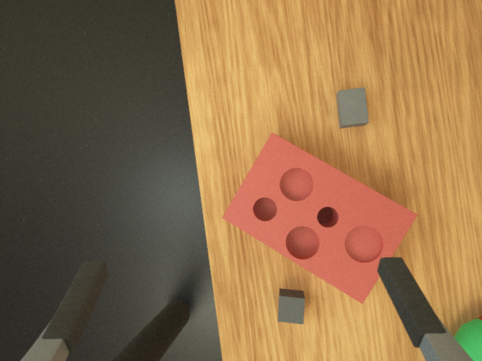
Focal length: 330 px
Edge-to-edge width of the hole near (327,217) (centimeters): 2.7
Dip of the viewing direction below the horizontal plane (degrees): 83
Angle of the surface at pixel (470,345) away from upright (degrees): 35
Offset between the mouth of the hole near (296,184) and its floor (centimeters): 1.2
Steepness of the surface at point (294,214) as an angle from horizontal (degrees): 0
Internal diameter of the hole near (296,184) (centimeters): 4.3
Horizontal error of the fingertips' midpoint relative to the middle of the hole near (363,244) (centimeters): 12.3
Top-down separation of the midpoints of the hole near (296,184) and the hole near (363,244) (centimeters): 11.3
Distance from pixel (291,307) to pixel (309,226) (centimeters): 11.7
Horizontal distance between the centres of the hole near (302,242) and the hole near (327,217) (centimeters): 4.6
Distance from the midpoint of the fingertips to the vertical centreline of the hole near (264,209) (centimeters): 0.9
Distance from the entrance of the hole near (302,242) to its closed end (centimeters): 2.1
